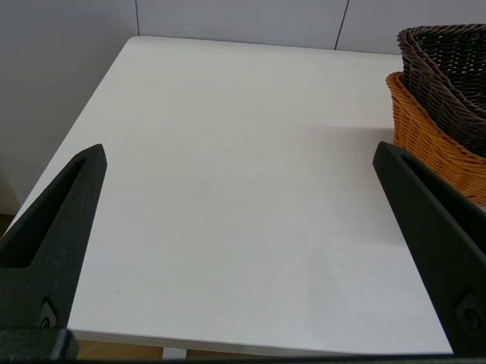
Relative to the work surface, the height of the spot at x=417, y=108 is 9.4 cm.
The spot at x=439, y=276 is 21.0 cm above the work surface.
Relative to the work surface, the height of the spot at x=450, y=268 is 21.5 cm.
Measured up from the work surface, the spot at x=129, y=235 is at 0.0 cm.
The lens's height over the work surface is 28.5 cm.
